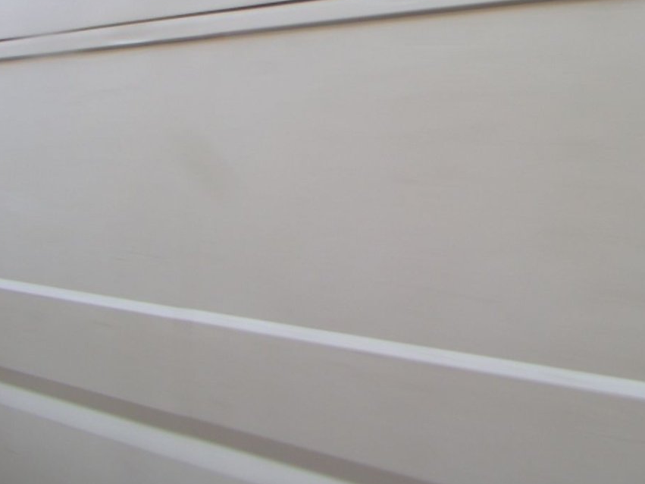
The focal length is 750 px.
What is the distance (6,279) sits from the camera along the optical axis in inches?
93.0

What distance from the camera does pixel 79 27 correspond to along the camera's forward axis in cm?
226

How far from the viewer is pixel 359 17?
1.55 meters

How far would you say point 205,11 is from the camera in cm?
197

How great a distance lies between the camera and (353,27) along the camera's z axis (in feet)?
5.04

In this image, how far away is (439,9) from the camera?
1.33 meters

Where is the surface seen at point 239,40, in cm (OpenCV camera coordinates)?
(-20, -47, 185)

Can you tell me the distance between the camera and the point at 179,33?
2009 mm

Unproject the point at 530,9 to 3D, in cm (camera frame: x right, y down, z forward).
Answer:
(35, -38, 125)

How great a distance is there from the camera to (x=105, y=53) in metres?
2.20

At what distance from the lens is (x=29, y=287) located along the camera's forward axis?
89.6 inches

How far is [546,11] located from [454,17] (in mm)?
156

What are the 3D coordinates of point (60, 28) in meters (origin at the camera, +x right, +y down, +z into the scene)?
(-0.78, -0.61, 2.30)
